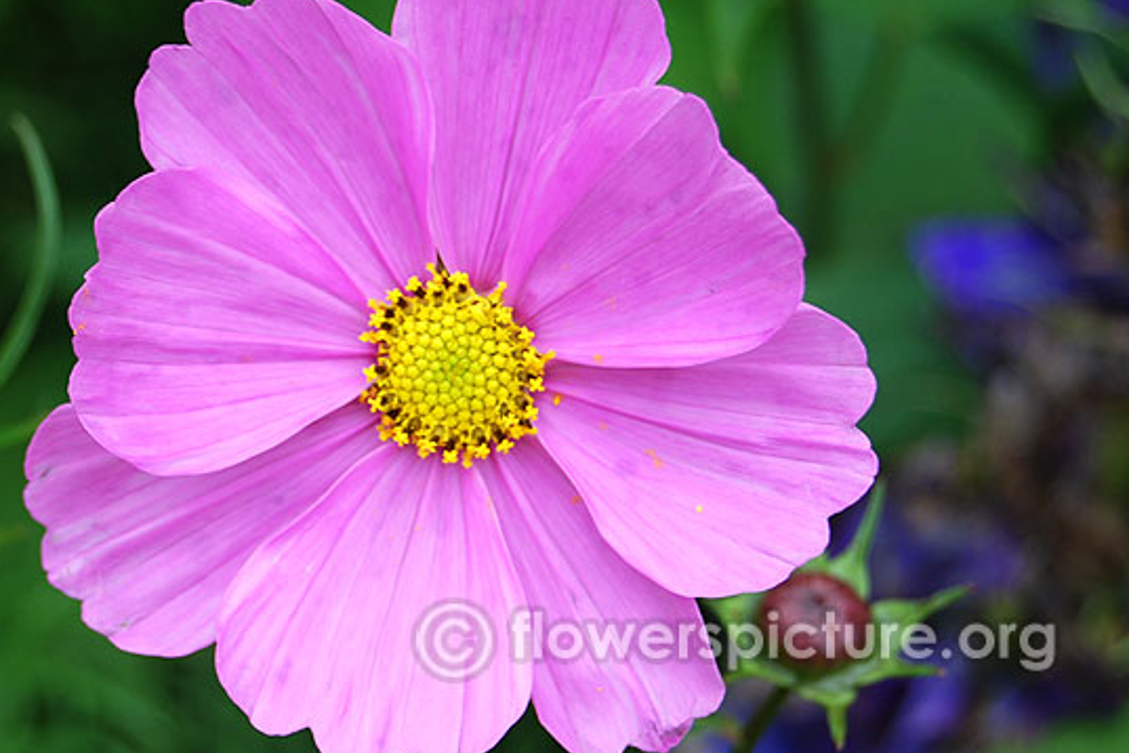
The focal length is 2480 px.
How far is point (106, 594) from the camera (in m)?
0.210
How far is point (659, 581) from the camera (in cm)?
20.5
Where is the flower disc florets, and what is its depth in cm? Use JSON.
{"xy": [450, 369], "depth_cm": 22.0}
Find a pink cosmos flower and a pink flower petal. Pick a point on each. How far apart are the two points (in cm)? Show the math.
Pink cosmos flower: at (442, 369), depth ≈ 22.0 cm
Pink flower petal: at (169, 524), depth ≈ 21.4 cm
Difference in the image plane ≈ 2.7 cm
Depth difference = 22.0 - 21.4 = 0.6 cm
Straight-line distance = √(difference in the image plane² + depth difference²) = √(2.7² + 0.6²) = 2.8 cm
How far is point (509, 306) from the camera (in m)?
0.226
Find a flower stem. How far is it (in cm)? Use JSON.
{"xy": [810, 110], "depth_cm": 31.3}
